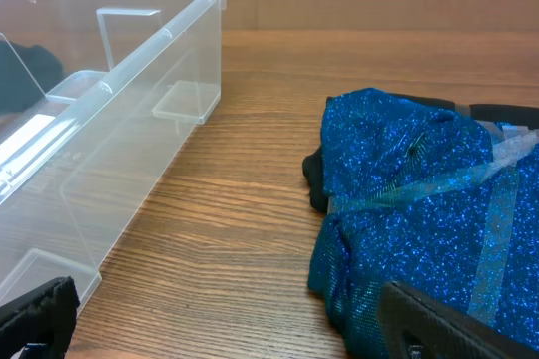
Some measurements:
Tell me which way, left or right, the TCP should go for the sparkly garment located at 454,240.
right
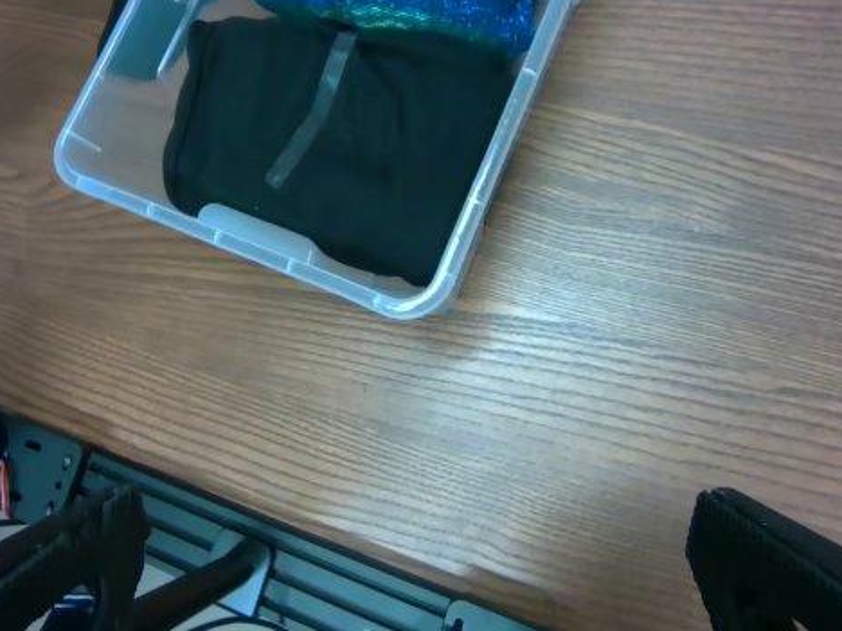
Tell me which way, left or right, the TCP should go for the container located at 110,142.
left
